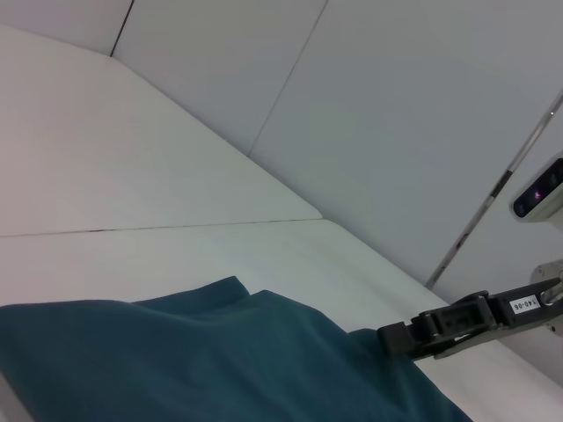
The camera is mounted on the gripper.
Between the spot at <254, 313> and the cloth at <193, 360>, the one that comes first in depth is the cloth at <193, 360>.
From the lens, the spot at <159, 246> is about 49.4 centimetres away.
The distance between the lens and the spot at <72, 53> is 95.7 centimetres.
